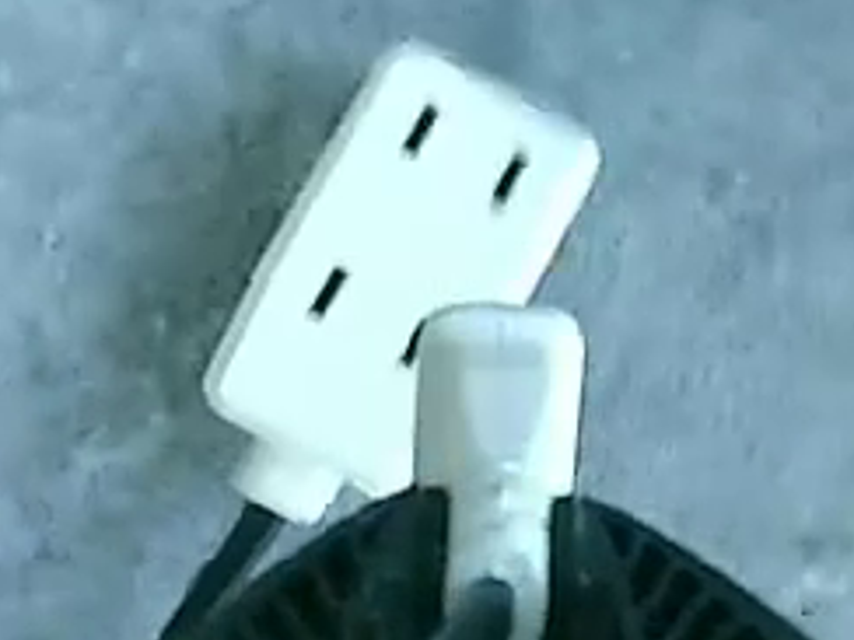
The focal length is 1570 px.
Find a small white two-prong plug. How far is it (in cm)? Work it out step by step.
Location: (502, 365)
Edges: (419, 476), (573, 484)
Apparent size = √((573 − 419)² + (484 − 476)²) = 154 px
True size ≈ 1.3 cm
Distance from the camera = focal length × true size ÷ apparent size = 1570 × 1.3 ÷ 154 = 13.3 cm
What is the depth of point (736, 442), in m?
0.213
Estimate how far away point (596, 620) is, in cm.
11.3
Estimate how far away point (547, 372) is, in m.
0.135
